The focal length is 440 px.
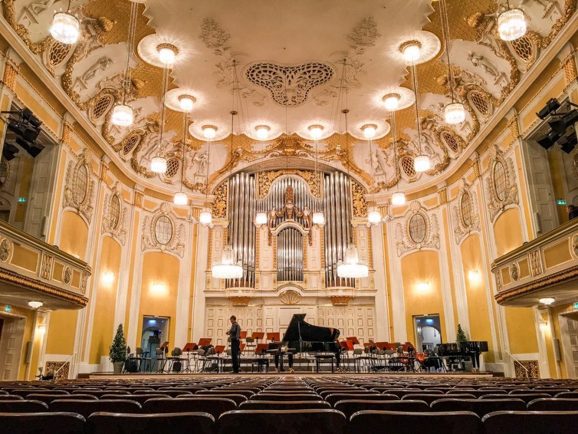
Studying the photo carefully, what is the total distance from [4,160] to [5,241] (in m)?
4.51

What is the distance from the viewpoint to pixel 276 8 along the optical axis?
1092cm

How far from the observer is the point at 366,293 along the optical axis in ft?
60.4

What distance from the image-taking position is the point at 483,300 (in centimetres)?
1440

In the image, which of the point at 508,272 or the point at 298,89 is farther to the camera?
the point at 298,89

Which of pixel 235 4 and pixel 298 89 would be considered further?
pixel 298 89

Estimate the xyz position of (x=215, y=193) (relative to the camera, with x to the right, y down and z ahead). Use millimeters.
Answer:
(-3319, -1064, 19891)

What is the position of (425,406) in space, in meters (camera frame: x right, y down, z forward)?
(0.65, 0.90, 2.09)

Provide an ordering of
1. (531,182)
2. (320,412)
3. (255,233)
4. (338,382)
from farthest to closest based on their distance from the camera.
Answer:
1. (255,233)
2. (531,182)
3. (338,382)
4. (320,412)

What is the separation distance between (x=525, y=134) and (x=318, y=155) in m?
9.03

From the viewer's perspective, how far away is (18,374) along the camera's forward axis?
10453mm

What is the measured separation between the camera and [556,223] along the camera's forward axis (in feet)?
37.0

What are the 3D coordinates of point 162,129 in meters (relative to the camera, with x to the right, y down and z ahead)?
(-4.61, -3.18, 15.99)

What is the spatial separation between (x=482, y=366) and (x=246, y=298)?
30.1ft

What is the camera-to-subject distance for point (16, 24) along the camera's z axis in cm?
943

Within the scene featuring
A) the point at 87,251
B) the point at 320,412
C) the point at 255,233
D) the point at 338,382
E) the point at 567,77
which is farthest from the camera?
the point at 255,233

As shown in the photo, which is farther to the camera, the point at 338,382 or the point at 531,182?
the point at 531,182

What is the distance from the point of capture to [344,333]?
1819 centimetres

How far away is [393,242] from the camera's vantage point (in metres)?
18.8

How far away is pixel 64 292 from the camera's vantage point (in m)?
9.98

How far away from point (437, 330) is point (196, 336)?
33.4 feet

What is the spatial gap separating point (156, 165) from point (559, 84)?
988 centimetres

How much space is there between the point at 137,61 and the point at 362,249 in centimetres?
1166
